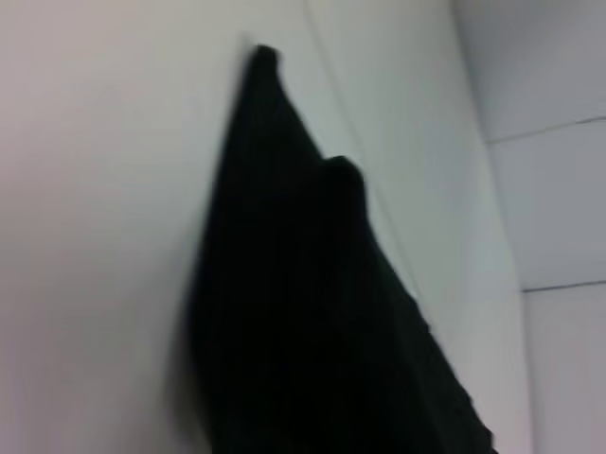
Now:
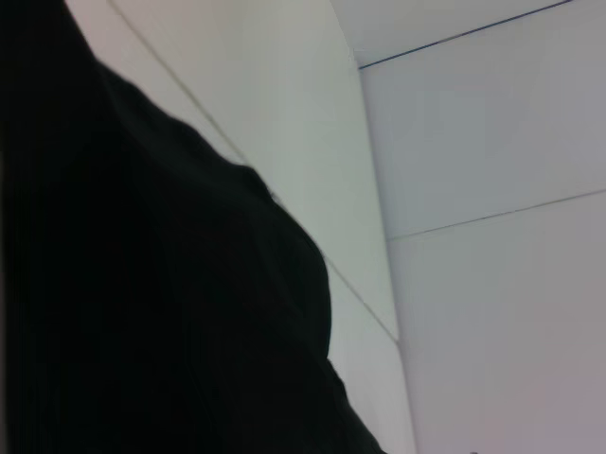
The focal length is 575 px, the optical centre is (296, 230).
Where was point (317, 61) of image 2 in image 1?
[497, 290]
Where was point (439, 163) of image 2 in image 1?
[601, 401]
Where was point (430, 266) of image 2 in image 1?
out of view
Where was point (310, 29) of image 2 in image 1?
[493, 262]
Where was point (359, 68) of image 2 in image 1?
[521, 292]
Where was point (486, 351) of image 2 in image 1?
out of view
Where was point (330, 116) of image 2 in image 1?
[504, 341]
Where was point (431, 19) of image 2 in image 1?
[599, 262]
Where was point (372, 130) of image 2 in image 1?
[531, 353]
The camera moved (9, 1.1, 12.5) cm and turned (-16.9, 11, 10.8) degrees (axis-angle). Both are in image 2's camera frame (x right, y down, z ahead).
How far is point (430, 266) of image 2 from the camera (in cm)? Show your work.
Match in image 1: out of view, so can't triangulate
Depth by eye ≈ 90.3 cm
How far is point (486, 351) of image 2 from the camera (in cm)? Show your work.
Match in image 1: out of view, so can't triangulate
Depth by eye ≈ 81.7 cm
